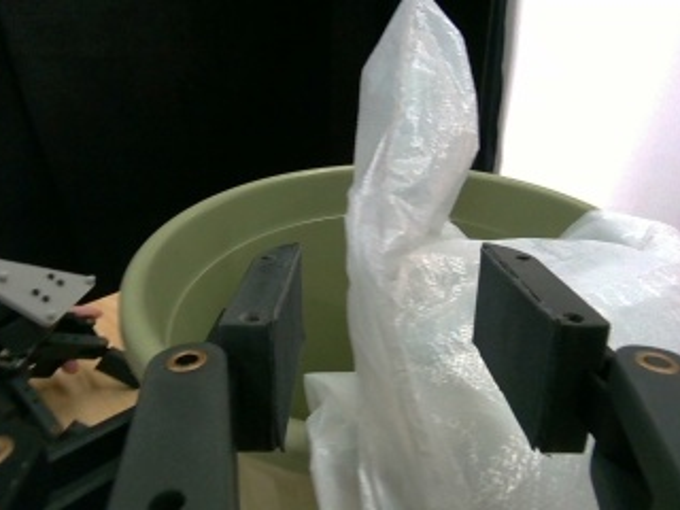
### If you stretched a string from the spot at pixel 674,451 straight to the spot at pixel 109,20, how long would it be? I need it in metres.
Looks like 1.263 m.

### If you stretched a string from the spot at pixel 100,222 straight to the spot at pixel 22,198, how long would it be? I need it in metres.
Looks like 0.174 m.

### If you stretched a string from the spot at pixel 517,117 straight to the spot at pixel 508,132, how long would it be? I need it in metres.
Looks like 0.067 m.

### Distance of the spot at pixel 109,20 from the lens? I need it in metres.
1.042 m from the camera.

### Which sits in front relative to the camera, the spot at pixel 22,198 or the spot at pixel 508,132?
The closer one is the spot at pixel 22,198.

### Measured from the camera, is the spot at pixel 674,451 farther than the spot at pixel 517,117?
Nope

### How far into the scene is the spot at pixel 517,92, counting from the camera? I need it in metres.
Roughly 1.759 m.

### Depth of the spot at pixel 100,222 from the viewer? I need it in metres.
It's about 1.175 m away.

